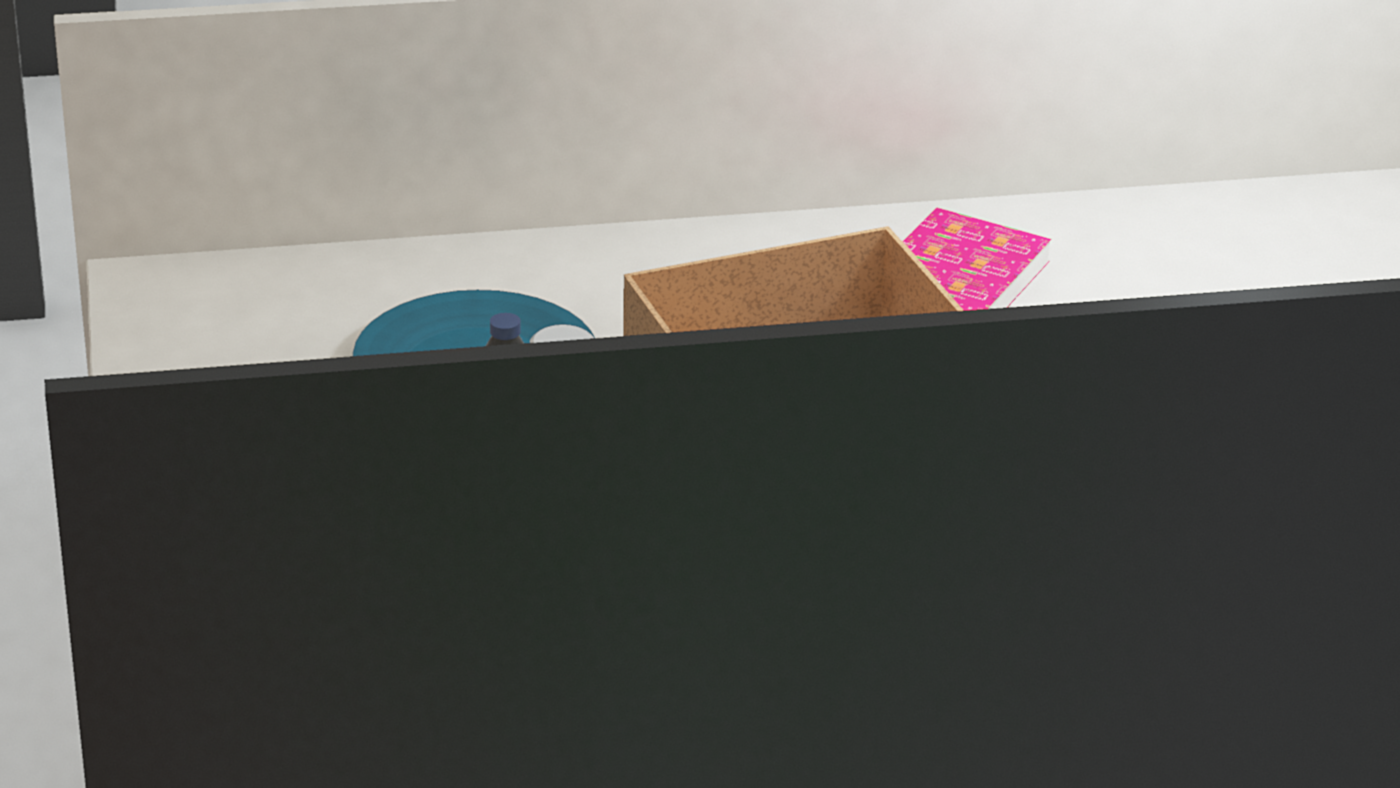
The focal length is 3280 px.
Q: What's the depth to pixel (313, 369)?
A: 2.5 m
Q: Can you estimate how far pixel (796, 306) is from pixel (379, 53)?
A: 0.5 m
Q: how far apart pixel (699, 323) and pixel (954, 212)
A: 0.4 m
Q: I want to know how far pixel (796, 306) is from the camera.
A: 3.5 m
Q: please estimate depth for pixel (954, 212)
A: 3.7 m
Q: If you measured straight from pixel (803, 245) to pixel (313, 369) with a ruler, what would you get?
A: 1.1 m
